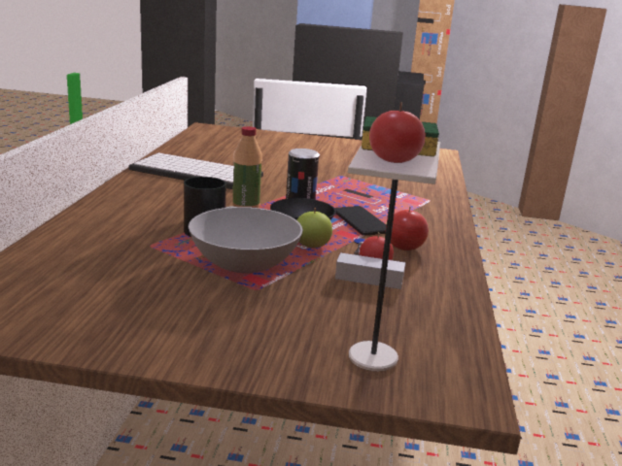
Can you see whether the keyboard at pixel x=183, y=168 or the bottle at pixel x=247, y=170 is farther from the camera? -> the keyboard
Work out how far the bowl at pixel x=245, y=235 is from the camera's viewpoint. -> 1.22 m
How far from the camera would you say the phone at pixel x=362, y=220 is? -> 1.37 m
